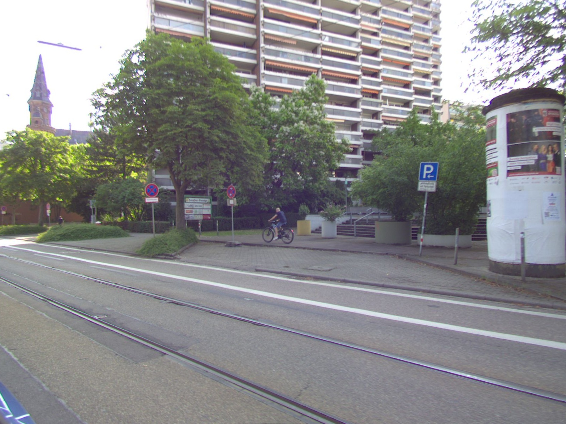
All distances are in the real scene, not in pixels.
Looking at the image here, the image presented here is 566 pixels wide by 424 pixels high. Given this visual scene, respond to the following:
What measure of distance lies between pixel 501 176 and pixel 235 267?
9.68m

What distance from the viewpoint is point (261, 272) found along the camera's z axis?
10189 millimetres

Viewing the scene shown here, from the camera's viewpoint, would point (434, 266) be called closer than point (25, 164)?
Yes

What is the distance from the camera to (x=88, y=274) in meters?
10.1

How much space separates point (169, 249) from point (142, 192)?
734 inches

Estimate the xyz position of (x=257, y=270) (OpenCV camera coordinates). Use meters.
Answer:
(-0.76, 1.68, 10.38)

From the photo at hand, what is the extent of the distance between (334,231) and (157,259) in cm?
1449

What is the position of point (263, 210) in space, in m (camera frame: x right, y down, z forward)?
(-1.96, -0.20, 34.73)

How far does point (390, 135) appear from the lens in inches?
1699

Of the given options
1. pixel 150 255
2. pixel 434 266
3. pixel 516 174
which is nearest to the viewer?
pixel 434 266

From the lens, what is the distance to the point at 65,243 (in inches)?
890

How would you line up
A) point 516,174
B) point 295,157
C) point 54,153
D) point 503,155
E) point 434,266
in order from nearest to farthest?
point 434,266 < point 516,174 < point 503,155 < point 295,157 < point 54,153

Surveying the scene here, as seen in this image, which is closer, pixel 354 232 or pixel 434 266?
pixel 434 266

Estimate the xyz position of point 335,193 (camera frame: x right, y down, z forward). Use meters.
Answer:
(4.70, -1.62, 31.96)

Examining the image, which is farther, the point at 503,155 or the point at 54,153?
the point at 54,153

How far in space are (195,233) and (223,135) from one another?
5.03 m

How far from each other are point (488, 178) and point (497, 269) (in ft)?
17.5

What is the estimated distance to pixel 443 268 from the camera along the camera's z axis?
33.3ft

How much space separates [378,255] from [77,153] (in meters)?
37.9

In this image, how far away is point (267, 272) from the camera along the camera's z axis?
1015 centimetres

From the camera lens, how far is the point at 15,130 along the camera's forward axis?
32.9 metres

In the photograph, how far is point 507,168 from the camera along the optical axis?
40.6 feet

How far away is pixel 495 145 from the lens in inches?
546
